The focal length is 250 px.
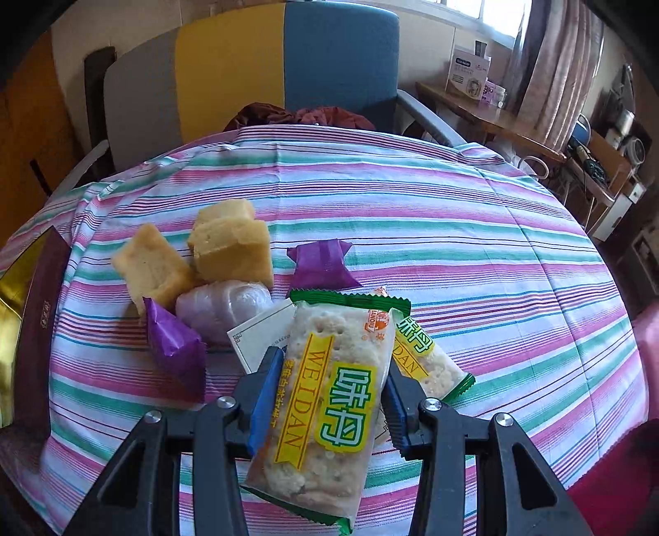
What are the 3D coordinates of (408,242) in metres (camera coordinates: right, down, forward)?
(0.081, -0.046, 0.243)

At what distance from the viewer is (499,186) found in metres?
0.331

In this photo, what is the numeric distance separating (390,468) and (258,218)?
0.253 metres

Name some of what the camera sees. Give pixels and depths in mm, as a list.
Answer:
- white card box [263,334]: 133 mm
- pale purple bun [224,305]: 155 mm

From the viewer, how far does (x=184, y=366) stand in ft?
0.435

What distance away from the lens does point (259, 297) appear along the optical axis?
16.0 cm

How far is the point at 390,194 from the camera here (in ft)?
0.934

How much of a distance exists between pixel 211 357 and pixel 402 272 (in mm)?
175

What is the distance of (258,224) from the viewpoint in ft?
0.523

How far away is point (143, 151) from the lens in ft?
2.201

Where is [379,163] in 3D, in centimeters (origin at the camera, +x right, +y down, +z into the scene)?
(7.4, -17.6, 32.5)

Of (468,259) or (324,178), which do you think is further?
(324,178)

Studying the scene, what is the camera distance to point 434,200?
0.939ft

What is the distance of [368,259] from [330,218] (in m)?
0.064

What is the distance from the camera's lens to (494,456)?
50mm

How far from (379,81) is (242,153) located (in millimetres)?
636

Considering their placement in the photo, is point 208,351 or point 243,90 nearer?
point 208,351

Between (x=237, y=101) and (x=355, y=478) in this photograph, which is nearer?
(x=355, y=478)
